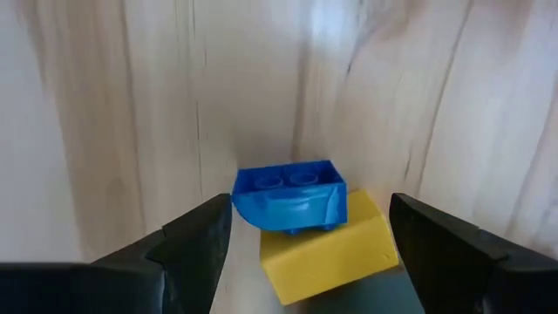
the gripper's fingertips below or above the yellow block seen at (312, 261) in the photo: above
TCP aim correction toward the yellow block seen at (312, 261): right 0.3 cm, down 3.3 cm
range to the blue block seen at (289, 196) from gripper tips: 1.0 cm
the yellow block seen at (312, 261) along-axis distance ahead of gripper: 0.8 cm
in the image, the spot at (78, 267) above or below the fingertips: below
